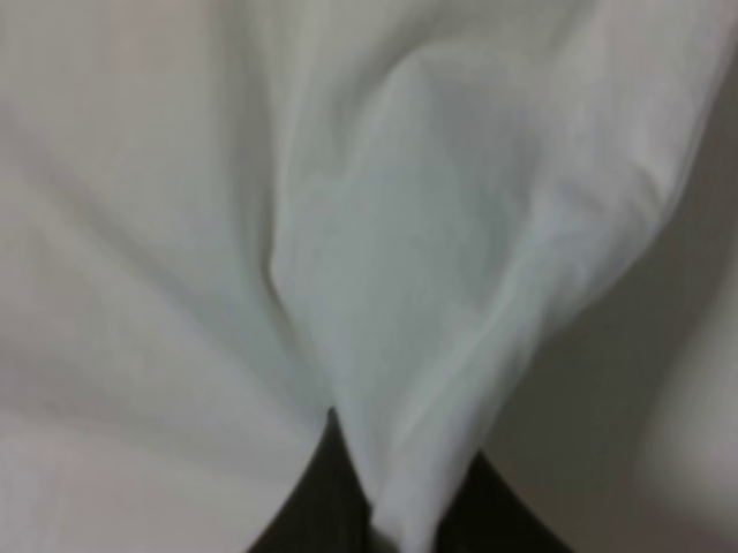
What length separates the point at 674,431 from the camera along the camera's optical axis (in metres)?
0.105

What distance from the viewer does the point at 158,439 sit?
16.5 cm

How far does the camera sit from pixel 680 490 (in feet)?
0.340

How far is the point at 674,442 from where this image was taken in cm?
10.5

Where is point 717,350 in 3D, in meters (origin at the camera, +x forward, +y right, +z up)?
(0.146, 0.073, -0.014)

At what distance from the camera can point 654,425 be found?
0.363ft

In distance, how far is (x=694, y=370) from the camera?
5.80 inches

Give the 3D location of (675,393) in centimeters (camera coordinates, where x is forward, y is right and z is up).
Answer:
(14.8, 6.5, -2.4)

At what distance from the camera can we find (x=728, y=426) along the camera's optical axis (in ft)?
0.477

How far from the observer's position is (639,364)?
14.9 cm

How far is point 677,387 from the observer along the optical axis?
0.148 metres
